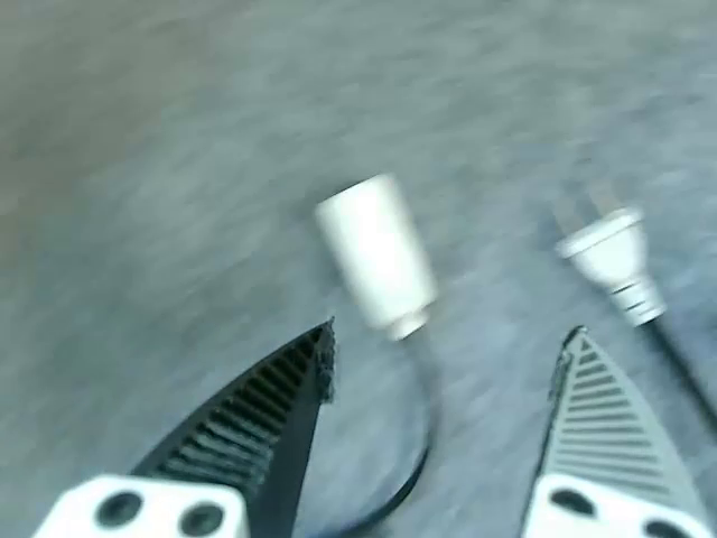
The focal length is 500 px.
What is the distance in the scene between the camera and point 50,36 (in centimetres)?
23.1

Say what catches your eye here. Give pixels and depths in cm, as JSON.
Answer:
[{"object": "white two-prong plug", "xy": [611, 251], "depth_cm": 18.0}]

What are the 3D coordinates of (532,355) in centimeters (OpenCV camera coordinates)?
(6.7, 3.3, 19.6)

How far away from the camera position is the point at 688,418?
186mm

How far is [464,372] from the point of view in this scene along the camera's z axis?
0.20 meters

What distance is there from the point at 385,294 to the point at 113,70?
158 mm

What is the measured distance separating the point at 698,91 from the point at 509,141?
0.210 feet

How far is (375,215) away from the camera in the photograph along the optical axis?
18.9 cm

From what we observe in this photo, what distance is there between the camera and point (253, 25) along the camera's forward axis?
20.8 cm

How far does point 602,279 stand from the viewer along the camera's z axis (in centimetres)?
18.6

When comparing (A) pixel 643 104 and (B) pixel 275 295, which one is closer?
(A) pixel 643 104

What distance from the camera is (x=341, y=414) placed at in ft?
0.71

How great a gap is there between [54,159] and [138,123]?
4.8 cm

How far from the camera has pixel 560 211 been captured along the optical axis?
0.19 m

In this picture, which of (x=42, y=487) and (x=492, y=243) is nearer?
(x=492, y=243)

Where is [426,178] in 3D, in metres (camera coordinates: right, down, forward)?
(0.027, -0.036, 0.198)

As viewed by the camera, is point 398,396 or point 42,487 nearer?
point 398,396

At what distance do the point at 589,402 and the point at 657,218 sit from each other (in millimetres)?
114
